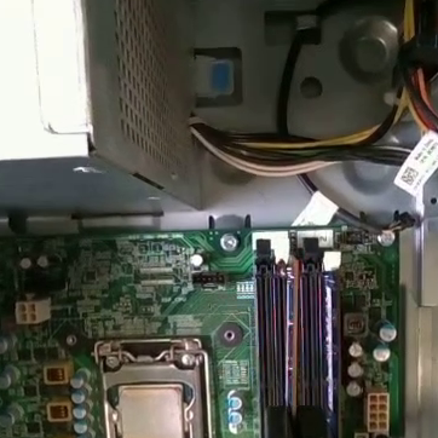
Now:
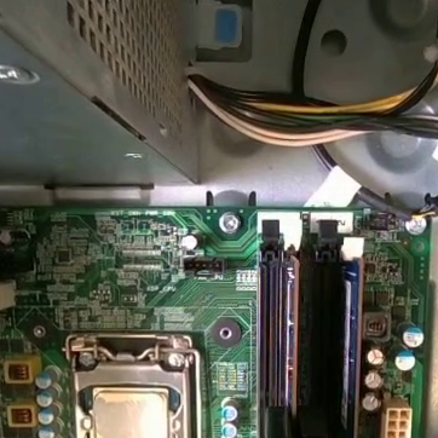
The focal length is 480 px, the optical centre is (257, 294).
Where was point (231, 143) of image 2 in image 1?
[228, 173]
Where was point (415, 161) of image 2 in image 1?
[385, 183]
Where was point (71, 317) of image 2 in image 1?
[98, 326]
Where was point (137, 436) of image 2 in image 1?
[157, 426]
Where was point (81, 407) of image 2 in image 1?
[109, 402]
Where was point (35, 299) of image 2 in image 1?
[67, 312]
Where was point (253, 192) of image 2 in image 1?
[248, 216]
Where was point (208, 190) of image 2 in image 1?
[210, 215]
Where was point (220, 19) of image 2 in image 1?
[215, 72]
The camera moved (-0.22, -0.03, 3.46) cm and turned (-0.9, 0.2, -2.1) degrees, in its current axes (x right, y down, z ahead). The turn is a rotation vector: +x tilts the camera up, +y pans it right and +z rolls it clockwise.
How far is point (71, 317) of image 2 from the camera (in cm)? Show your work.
Same point in image 1: (98, 326)
Lens distortion: small
Without the rotation = (98, 326) rotated by (0.9, -0.2, 2.1) degrees = (95, 313)
Disparity in x = 95 - 71 = 24 px
Pixels from centre = 95 - 257 = -162 px
Depth = (focal length * move right - pixels from centre * move ahead) / disparity = (480 * (-0.22) - (-162) * 3.46) / 24 = (-105.6 - (-560.52)) / 24 = 454.92 / 24 = 19.0 cm
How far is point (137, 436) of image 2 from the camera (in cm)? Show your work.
Same point in image 1: (157, 426)
Lens distortion: small
Without the rotation = (157, 426) rotated by (0.9, -0.2, 2.1) degrees = (151, 414)
Disparity in y = 414 - 436 = -22 px
Pixels from centre = 414 - 294 = 120 px
Depth = (focal length * move down - pixels from centre * move ahead) / disparity = (480 * (-0.03) - 120 * 3.46) / (-22) = (-14.4 - 415.2) / (-22) = -429.6 / (-22) = 19.5 cm
